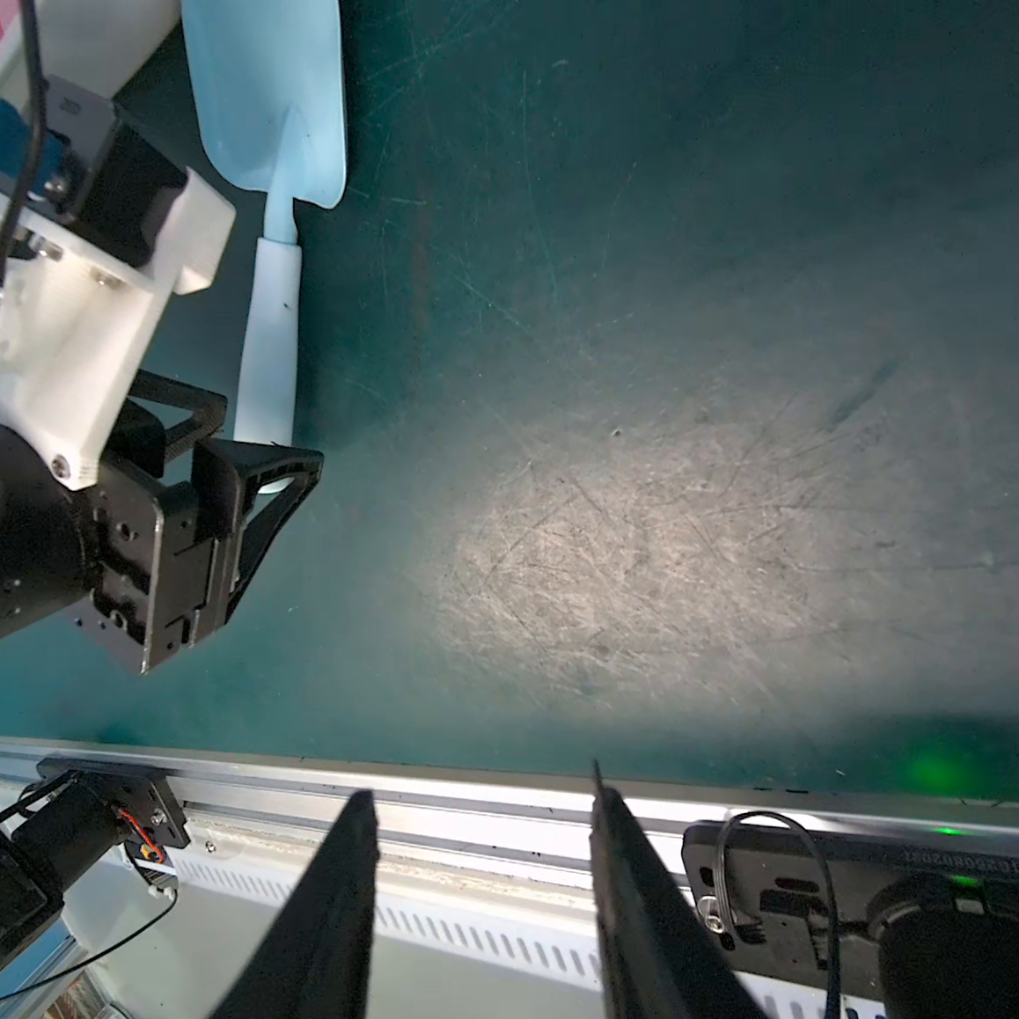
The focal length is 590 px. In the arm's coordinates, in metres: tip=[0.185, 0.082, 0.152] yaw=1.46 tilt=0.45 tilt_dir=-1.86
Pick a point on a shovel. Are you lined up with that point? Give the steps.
Shovel: at (262, 46)
Going straight down, the gripper lands at: (646, 504)
Gap right in the image ≈ -0.150 m
Gap up in the image ≈ 0.144 m
Image right, in the arm's axes = (cos(yaw), sin(yaw)) = (cos(1.46), sin(1.46)) = (0.111, 0.994)
Image up, in the arm's axes = (-sin(yaw), cos(yaw)) = (-0.994, 0.111)
Move = gap right × image right + gap up × image up = -0.150 × (0.111, 0.994) + 0.144 × (-0.994, 0.111) = (-0.160, -0.133) m
New position = tip + move = (0.185, 0.082) + (-0.160, -0.133) = (0.025, -0.051) m
Length of the move = √((-0.160)² + (-0.133)²) = 0.208 m
Lined up (within 0.02 m)? 0.208 ≥ 0.02, so no
